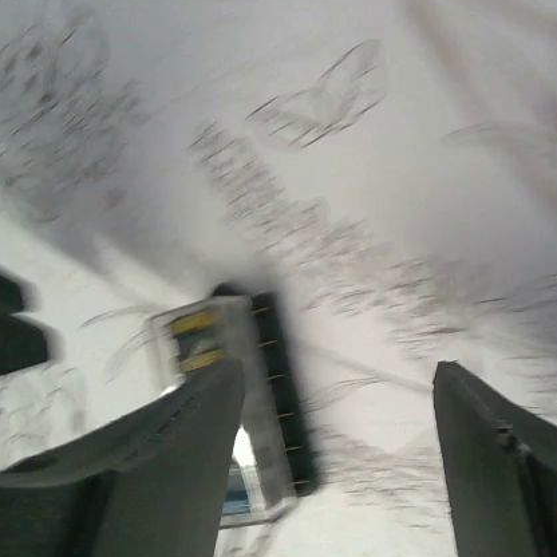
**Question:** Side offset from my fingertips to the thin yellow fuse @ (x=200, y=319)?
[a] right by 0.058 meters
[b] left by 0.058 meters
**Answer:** b

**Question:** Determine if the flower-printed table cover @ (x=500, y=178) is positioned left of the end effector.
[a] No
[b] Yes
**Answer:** a

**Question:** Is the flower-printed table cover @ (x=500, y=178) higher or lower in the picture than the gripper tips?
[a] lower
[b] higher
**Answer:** b

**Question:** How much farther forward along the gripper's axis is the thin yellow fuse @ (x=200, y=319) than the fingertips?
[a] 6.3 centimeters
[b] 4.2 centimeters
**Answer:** a

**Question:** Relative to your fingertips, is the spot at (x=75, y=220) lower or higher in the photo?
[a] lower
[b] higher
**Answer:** b

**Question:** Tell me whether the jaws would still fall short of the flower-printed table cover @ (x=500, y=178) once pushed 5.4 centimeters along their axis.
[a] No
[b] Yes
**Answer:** b

